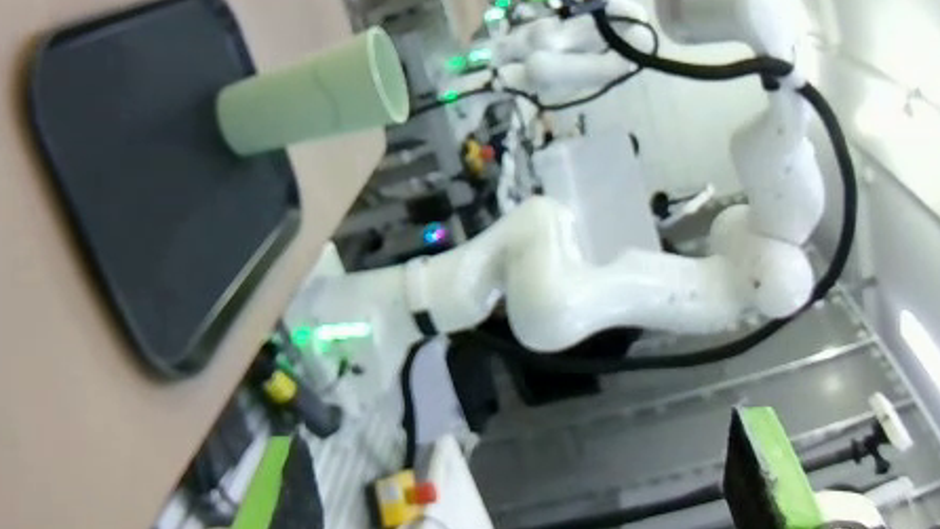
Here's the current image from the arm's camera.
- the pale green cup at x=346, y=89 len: 7 inches
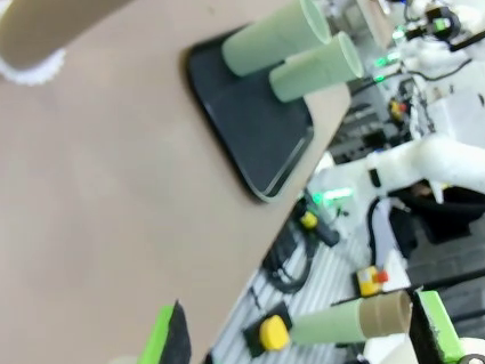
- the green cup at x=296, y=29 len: 7 inches
